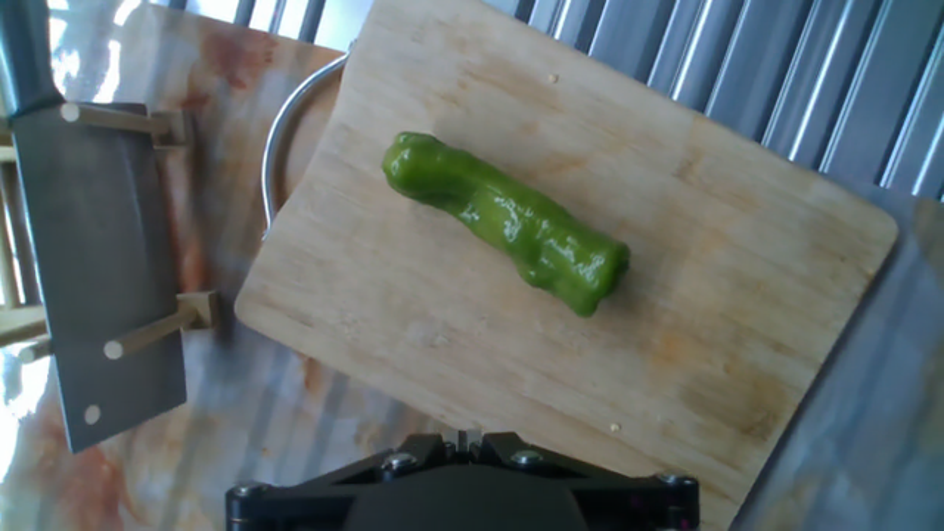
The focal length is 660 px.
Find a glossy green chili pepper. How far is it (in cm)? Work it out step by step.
Location: (571, 260)
Endpoints: (391, 147), (614, 287)
Apparent size = sqrt((614 - 391)**2 + (287 - 147)**2) = 263 px
Actual size ~ 14.0 cm
Depth = focal length * actual size / apparent size = 660 * 14.0 / 263 = 35.1 cm
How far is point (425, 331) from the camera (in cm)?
40.7
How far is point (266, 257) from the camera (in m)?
0.403
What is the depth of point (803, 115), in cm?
40.3
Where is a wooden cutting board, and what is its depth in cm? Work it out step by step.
Location: (657, 385)
Endpoints: (321, 142), (807, 385)
Apparent size = sqrt((807 - 321)**2 + (385 - 142)**2) = 543 px
Actual size ~ 32.6 cm
Depth = focal length * actual size / apparent size = 660 * 32.6 / 543 = 39.6 cm
